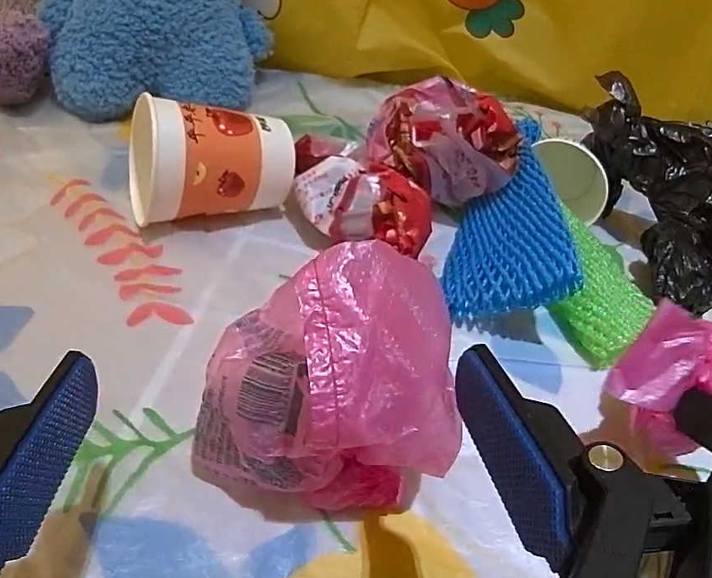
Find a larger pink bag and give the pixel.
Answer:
(332, 393)

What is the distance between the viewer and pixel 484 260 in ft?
0.867

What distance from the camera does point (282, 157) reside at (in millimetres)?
265

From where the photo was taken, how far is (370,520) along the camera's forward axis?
0.165 meters

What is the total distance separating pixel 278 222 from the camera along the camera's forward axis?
0.290m

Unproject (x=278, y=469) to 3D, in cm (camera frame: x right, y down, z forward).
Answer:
(-2.1, 5.2, 13.8)

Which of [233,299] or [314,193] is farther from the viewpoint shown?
[314,193]

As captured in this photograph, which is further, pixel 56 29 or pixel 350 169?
pixel 56 29

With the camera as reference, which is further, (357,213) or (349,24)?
(349,24)

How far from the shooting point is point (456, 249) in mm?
292

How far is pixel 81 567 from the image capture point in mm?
124

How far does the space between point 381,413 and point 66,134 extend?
12.11 inches

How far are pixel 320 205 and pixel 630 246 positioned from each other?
0.841 ft

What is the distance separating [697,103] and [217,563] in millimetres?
575

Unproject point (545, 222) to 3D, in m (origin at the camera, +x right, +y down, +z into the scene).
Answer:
(0.103, -0.033, 0.257)

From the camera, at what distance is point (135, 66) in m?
0.332

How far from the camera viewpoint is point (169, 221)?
0.875 ft

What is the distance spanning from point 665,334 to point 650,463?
0.296 feet
